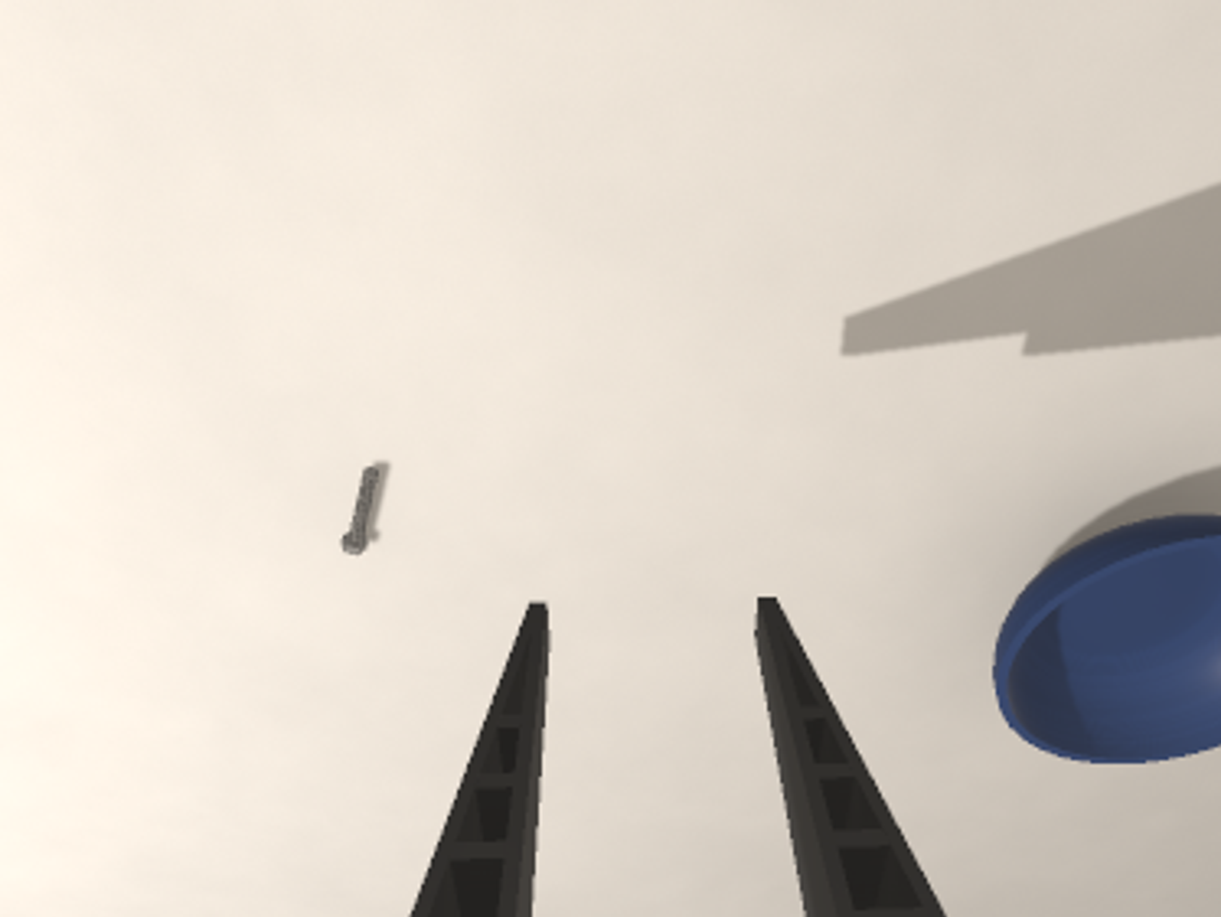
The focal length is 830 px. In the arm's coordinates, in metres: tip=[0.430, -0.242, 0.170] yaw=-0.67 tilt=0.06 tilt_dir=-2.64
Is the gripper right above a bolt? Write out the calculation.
Bolt: at (360, 513)
Spot straight below the gripper: (645, 384)
Error right in the picture: about -0.076 m
Error up in the picture: about -0.038 m
Picture right, in the arm's axes = (cos(yaw), sin(yaw)) = (cos(-0.67), sin(-0.67)) = (0.784, -0.621)
Picture up, in the arm's axes = (-sin(yaw), cos(yaw)) = (0.621, 0.784)
Move = error right * picture right + error up * picture up = -0.076 * (0.784, -0.621) + (-0.038) * (0.621, 0.784) = (-0.083, 0.017) m
Target = tip + move = (0.430, -0.242) + (-0.083, 0.017) = (0.347, -0.225) m
Length of the move = sqrt((-0.083)^2 + 0.017^2) = 0.085 m
Lined up (within 0.02 m)? 0.085 >= 0.02, so no
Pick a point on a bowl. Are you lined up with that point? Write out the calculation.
Bowl: at (1173, 637)
Spot straight below the gripper: (645, 384)
Error right in the picture: about 0.163 m
Error up in the picture: about -0.090 m
Picture right, in the arm's axes = (cos(yaw), sin(yaw)) = (cos(-0.67), sin(-0.67)) = (0.784, -0.621)
Picture up, in the arm's axes = (-sin(yaw), cos(yaw)) = (0.621, 0.784)
Move = error right * picture right + error up * picture up = 0.163 * (0.784, -0.621) + (-0.090) * (0.621, 0.784) = (0.072, -0.172) m
Target = tip + move = (0.430, -0.242) + (0.072, -0.172) = (0.502, -0.414) m
Length of the move = sqrt(0.072^2 + (-0.172)^2) = 0.186 m
Lined up (within 0.02 m)? 0.186 >= 0.02, so no
